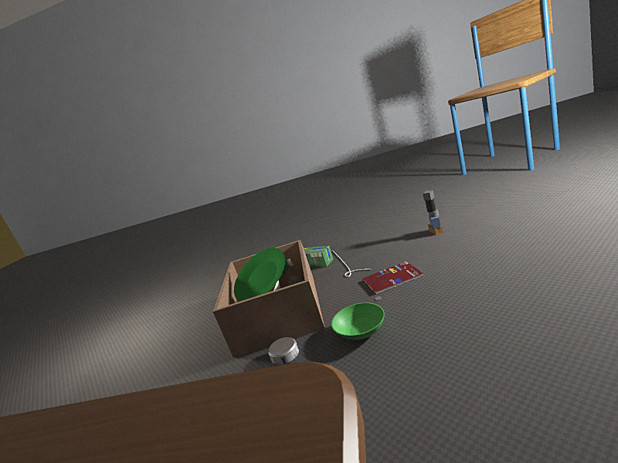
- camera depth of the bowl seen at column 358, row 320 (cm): 106
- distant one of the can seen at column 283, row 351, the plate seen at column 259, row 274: plate
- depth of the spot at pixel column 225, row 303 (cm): 116
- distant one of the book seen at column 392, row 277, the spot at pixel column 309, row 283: book seen at column 392, row 277
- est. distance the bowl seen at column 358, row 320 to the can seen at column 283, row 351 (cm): 24
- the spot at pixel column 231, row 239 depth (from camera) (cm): 242
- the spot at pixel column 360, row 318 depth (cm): 107
